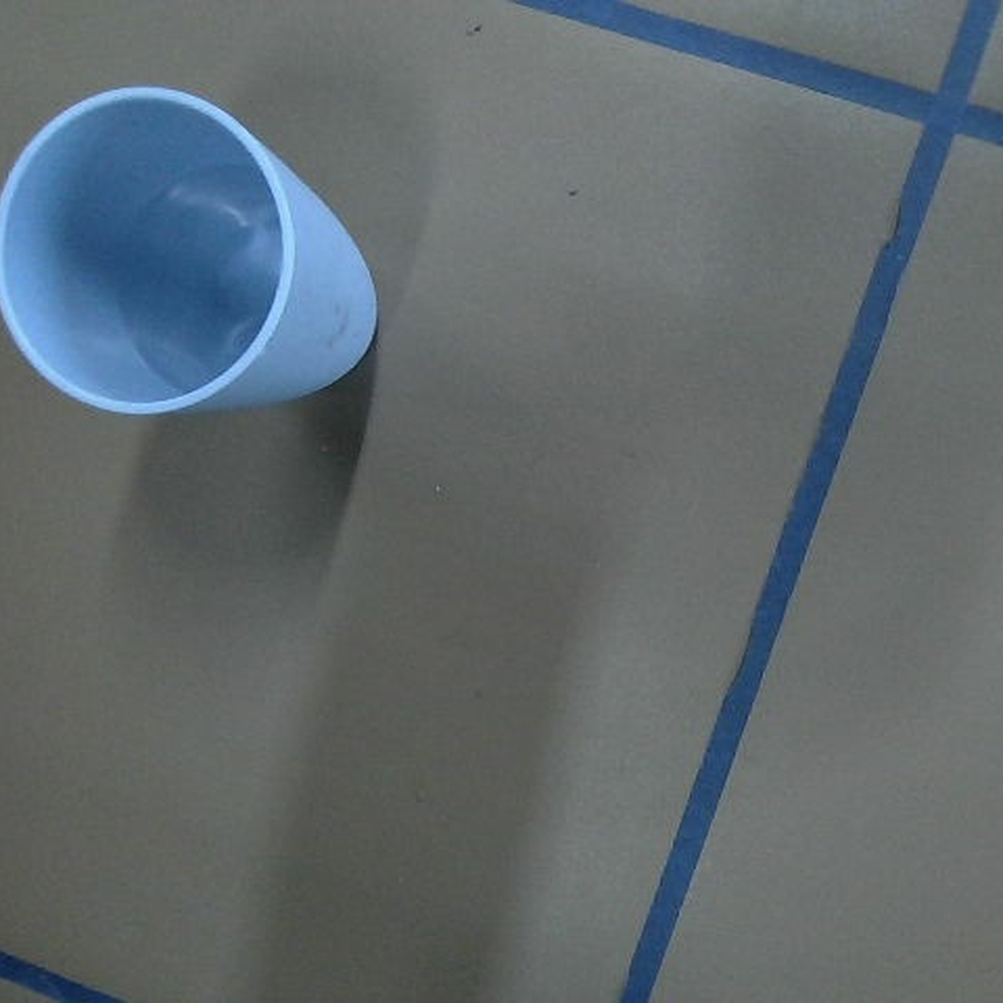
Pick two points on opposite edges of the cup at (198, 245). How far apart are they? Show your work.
Real size ≈ 7.9 cm
Endpoints: (56, 388), (281, 164)
Apparent size = √((281 - 56)² + (388 - 164)²) = 317 px
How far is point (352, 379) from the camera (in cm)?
33.9
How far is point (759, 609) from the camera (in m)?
0.330
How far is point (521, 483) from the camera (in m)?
0.335
